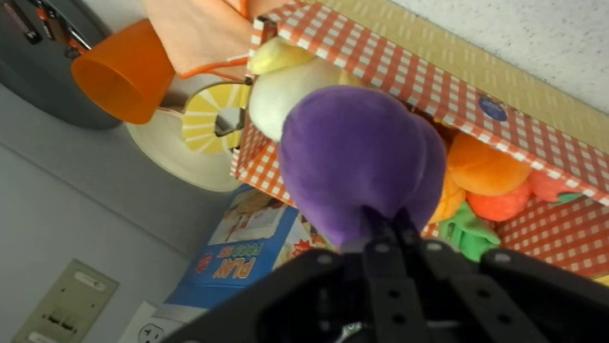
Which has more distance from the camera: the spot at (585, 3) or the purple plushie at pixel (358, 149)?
the spot at (585, 3)
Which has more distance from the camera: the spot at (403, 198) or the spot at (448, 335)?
the spot at (403, 198)
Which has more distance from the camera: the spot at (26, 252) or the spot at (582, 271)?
the spot at (26, 252)
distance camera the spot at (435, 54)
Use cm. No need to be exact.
25 cm
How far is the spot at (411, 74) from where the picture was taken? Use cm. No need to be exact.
22 cm
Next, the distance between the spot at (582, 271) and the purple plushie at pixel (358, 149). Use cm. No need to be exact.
23 cm
